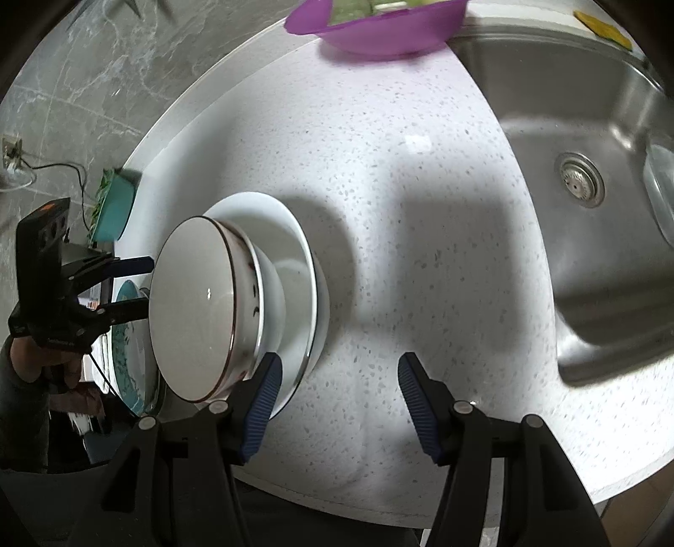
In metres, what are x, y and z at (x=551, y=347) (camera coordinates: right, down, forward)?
(0.130, 0.035, 0.113)

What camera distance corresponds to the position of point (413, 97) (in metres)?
0.173

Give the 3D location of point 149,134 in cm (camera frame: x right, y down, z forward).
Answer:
(-41.5, -34.3, 37.7)

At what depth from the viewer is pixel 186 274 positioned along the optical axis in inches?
5.54

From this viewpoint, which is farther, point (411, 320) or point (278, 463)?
point (278, 463)

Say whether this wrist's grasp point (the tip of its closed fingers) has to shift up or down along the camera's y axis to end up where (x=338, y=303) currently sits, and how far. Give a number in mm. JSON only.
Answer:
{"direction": "up", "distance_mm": 26}

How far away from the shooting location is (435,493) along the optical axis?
12.7 centimetres

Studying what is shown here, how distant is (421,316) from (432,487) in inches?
4.88

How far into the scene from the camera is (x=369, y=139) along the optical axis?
0.618 ft

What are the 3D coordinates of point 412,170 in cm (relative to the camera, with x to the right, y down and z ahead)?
(5.5, -8.7, 16.9)

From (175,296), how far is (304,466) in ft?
0.544

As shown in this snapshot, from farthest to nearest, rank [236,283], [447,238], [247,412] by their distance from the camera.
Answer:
[447,238] → [236,283] → [247,412]

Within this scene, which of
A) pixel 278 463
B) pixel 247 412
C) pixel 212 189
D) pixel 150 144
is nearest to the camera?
pixel 247 412

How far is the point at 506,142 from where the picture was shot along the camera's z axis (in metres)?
0.136

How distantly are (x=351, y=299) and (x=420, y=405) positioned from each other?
0.103 meters

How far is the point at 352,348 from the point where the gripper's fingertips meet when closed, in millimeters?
46

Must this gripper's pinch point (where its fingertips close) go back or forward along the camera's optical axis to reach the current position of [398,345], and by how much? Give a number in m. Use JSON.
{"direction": "forward", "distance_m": 0.030}

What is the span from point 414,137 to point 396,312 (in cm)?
13.6

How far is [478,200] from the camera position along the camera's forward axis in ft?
0.476

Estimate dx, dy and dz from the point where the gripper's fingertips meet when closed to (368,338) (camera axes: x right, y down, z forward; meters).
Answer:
(0.020, -0.003, 0.040)

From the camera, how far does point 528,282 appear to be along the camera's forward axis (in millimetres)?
125

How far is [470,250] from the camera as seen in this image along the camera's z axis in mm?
145

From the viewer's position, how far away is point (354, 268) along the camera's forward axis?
0.181m

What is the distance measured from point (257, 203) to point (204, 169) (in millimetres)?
230

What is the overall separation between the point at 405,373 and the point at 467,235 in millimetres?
99

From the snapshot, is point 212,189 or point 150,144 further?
point 150,144

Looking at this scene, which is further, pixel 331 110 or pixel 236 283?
pixel 331 110
